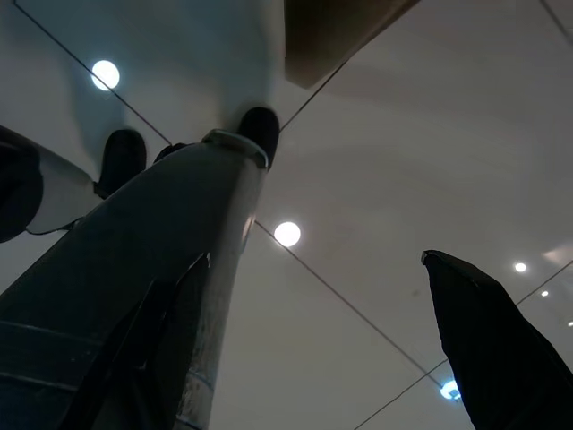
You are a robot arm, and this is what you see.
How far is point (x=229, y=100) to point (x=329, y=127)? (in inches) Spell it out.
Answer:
Seven inches.
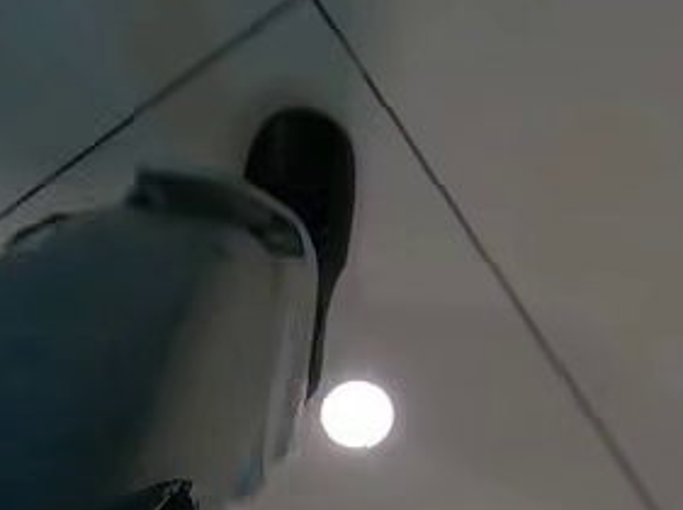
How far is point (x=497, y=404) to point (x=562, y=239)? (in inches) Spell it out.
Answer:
Five inches.
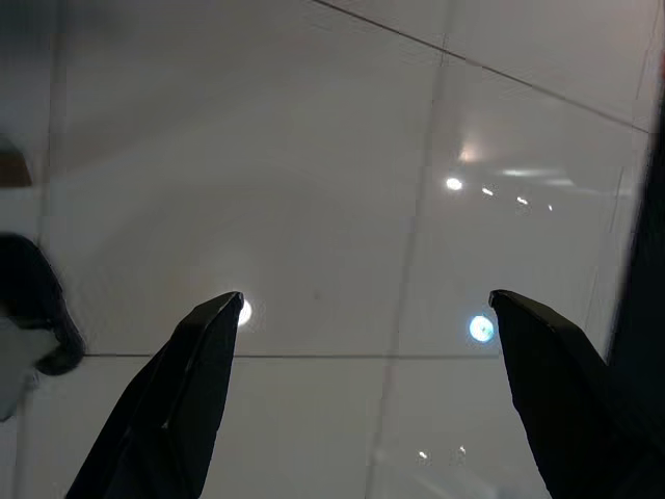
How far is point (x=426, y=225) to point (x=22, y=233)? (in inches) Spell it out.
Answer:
Twenty-four inches.
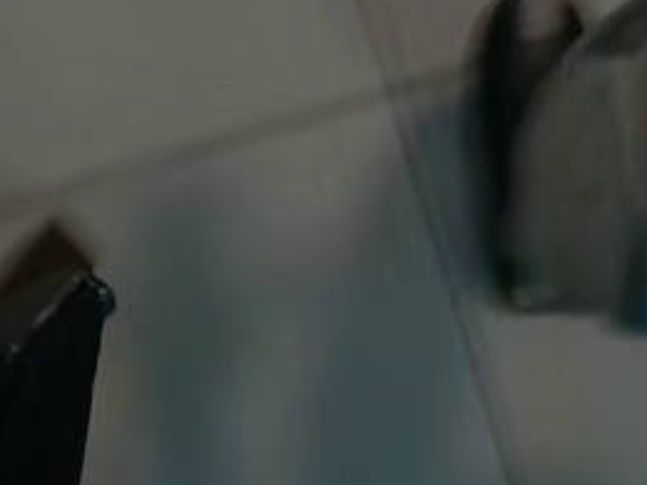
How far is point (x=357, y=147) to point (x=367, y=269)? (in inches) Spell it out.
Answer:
Three inches.
